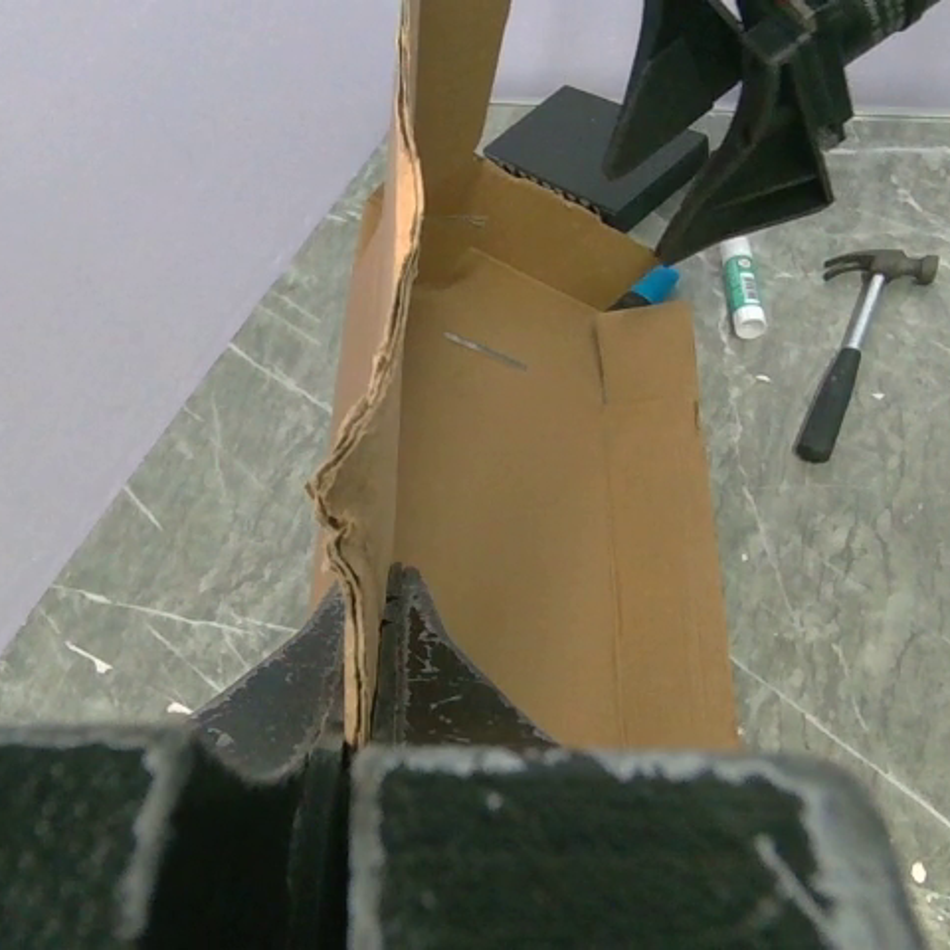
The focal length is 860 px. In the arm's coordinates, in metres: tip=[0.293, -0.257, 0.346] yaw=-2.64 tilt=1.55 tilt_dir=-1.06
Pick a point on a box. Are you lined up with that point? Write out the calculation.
Box: at (515, 475)
Where the gripper would land if lowered straight down: (639, 929)
Error right in the picture ≈ -0.026 m
Error up in the picture ≈ 0.209 m
Picture right, in the arm's axes = (cos(yaw), sin(yaw)) = (cos(-2.64), sin(-2.64)) = (-0.877, -0.481)
Picture up, in the arm's axes = (-sin(yaw), cos(yaw)) = (0.481, -0.877)
Move = error right · picture right + error up · picture up = -0.026 · (-0.877, -0.481) + 0.209 · (0.481, -0.877) = (0.123, -0.171) m
Goal = tip + move = (0.293, -0.257) + (0.123, -0.171) = (0.416, -0.428) m
Distance to move = √(0.123² + (-0.171)²) = 0.211 m
Lined up (within 0.02 m)? 0.211 ≥ 0.02, so no
